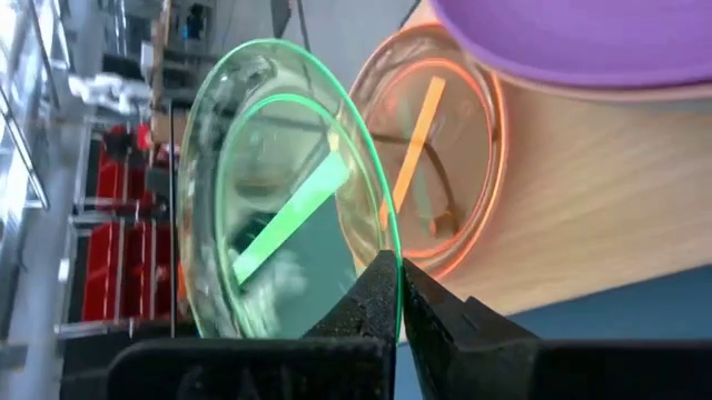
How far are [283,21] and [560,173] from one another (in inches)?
122.02

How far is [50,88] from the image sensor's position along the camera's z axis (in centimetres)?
411.5

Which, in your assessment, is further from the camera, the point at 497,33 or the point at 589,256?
the point at 589,256

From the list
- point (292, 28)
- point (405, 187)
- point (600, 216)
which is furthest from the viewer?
point (292, 28)

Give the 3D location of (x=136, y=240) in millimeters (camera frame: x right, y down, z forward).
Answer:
(-2051, 350, 3324)

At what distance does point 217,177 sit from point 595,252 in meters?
0.176

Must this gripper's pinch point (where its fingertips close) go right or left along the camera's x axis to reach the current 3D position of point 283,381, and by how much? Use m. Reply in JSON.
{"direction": "left", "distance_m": 0.018}

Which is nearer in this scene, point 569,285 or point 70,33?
point 569,285

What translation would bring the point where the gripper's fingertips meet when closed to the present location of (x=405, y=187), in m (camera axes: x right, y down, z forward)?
(0.020, -0.029, 0.123)

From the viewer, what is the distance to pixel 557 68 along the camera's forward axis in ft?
0.313

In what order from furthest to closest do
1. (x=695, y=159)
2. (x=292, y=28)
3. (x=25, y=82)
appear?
1. (x=25, y=82)
2. (x=292, y=28)
3. (x=695, y=159)

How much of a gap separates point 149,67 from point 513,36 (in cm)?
368.8

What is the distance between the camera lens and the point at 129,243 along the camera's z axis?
328.5 cm

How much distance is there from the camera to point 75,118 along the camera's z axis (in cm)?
416.1

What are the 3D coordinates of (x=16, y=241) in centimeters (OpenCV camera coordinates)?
(-355.8, 40.5, 372.8)

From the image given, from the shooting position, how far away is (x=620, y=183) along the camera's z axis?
13.3cm

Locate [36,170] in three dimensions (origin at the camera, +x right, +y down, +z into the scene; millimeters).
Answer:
(-3541, -356, 3938)

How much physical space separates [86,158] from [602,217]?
4409 millimetres

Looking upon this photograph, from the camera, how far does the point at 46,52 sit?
13.354ft

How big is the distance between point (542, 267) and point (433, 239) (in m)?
0.064

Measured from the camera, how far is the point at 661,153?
0.399ft

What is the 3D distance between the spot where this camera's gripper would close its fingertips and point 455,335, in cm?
4.9

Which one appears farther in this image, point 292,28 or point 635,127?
point 292,28

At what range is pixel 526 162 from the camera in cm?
16.3

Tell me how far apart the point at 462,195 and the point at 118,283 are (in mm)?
3676

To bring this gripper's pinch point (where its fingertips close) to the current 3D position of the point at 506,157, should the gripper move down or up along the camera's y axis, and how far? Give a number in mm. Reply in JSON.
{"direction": "up", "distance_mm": 39}

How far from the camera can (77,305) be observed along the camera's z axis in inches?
123.05
